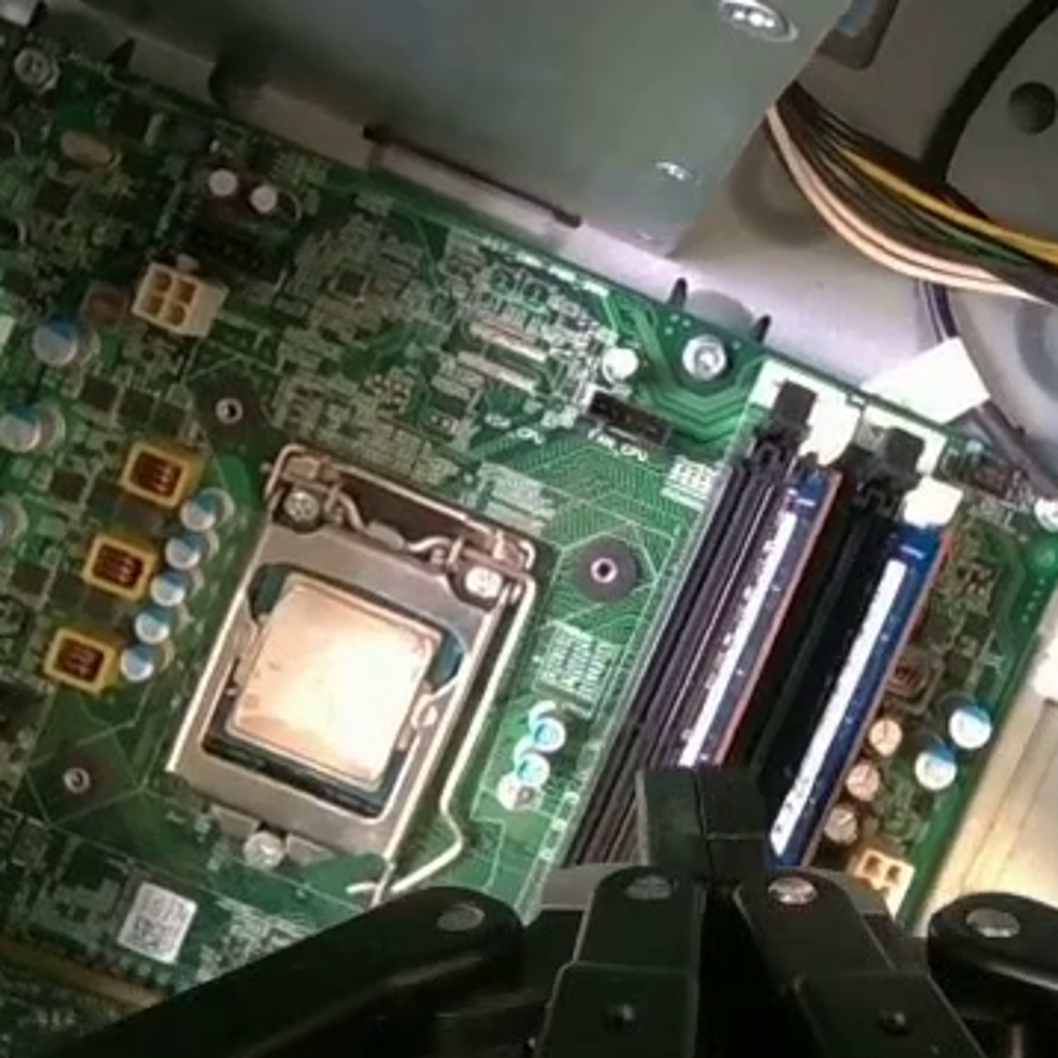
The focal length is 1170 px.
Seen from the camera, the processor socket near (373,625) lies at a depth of 21 cm.
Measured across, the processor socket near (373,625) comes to 5 cm.
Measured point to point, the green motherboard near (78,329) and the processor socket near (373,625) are 8 cm apart.
